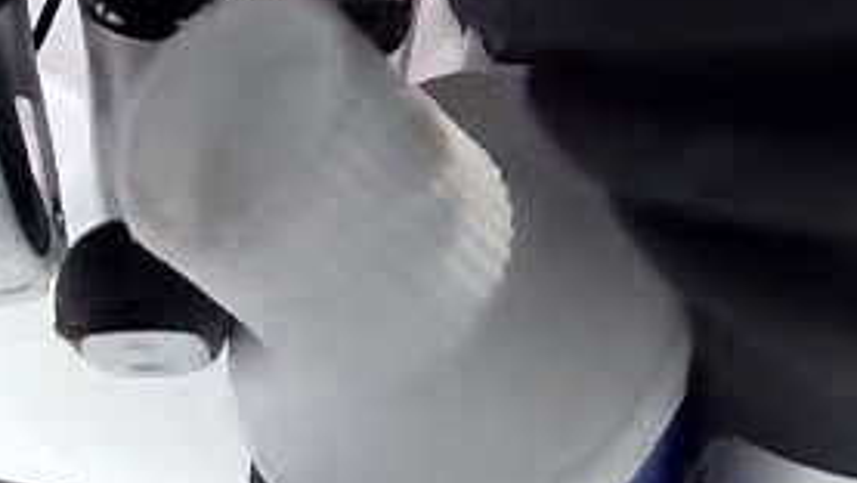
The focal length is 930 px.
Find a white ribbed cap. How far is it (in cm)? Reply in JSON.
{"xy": [292, 178], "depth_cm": 7.5}
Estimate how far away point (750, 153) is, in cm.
6.4
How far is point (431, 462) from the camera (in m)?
0.091
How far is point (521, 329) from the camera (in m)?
0.086
